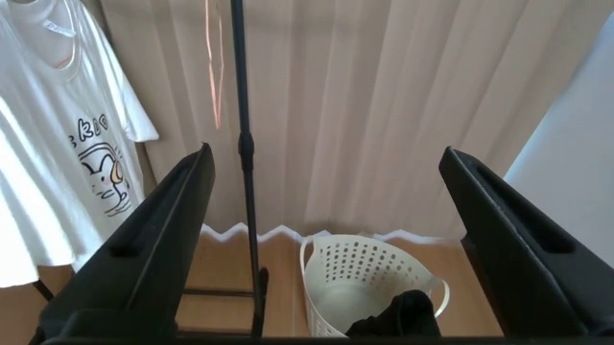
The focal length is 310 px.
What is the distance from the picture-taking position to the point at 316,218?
4.687 ft

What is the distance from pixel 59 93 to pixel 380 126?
2.966 feet

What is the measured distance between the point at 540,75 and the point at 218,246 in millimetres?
1415

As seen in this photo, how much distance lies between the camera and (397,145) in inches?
45.94

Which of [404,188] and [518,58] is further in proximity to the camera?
[404,188]

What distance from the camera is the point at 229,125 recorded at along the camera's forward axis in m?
1.128

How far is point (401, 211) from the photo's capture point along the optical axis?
1421 millimetres

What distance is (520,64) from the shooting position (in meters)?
0.956

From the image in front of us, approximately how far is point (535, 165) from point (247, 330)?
1230 millimetres

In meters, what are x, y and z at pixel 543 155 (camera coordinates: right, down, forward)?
(0.835, -0.064, 1.090)

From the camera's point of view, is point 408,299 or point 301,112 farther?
point 301,112

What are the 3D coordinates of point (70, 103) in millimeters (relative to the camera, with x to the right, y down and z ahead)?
(-449, -133, 579)

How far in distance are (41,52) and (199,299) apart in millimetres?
1030

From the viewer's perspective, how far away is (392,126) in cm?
111.4

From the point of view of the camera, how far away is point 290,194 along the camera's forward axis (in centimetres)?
136.8

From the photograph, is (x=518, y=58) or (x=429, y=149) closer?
(x=518, y=58)

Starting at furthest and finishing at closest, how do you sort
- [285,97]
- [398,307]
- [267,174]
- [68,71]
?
[267,174]
[285,97]
[398,307]
[68,71]

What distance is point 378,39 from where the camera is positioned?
91.1 cm

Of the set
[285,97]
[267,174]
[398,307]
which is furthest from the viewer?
[267,174]

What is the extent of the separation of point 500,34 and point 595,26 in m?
0.258

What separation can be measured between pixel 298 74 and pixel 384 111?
31.9 cm

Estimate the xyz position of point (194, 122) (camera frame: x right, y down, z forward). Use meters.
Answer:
(-0.386, -0.177, 1.059)

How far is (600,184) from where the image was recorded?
0.890 meters
